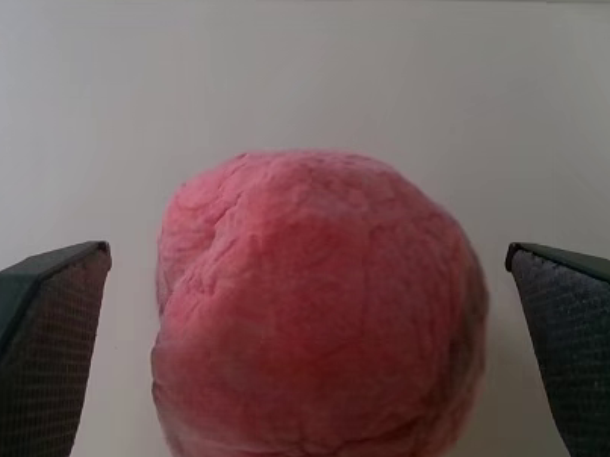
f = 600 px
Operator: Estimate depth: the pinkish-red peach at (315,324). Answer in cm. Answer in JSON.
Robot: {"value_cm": 8.4}
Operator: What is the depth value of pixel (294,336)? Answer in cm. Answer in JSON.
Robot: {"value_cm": 8.4}
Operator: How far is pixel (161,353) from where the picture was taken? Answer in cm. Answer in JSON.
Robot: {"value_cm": 9.1}
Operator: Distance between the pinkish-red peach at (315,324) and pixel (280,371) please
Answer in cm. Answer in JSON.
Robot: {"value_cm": 0.8}
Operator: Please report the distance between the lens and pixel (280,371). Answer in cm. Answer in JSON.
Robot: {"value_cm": 8.3}
